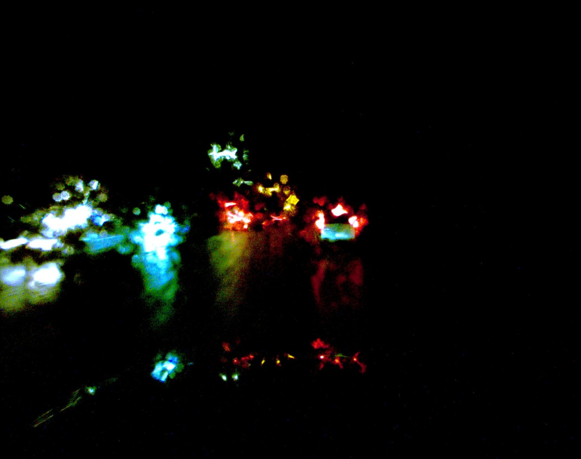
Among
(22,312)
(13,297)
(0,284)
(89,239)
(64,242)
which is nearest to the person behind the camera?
(22,312)

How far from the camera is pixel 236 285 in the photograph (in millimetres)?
7775

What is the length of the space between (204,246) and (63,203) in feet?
30.4

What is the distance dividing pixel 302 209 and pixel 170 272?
35.4 ft

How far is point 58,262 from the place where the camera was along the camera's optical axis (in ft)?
46.5

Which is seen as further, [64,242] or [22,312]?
[64,242]

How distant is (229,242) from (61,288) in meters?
46.4

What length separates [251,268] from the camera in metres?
10.2

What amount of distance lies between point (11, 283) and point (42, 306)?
2901mm

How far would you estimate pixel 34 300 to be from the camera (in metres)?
6.79

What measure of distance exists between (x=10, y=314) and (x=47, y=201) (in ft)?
62.3

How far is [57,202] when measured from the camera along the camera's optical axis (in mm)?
21429

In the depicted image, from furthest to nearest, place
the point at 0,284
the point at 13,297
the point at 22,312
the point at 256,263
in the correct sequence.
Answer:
the point at 256,263 → the point at 0,284 → the point at 13,297 → the point at 22,312

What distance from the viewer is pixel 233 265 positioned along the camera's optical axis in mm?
11061

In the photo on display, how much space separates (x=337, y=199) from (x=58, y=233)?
38.6 ft

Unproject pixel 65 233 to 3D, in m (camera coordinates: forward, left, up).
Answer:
(14.74, 9.64, -0.15)

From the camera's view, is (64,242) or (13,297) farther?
(64,242)

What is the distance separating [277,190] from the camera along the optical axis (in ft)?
211

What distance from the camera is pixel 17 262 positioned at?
13.5 metres

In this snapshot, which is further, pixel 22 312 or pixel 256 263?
pixel 256 263

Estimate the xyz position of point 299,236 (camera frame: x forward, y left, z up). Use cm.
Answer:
(1453, -37, -29)

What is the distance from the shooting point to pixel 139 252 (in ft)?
51.9

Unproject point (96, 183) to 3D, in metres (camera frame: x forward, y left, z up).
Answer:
(56.33, 31.79, 7.43)
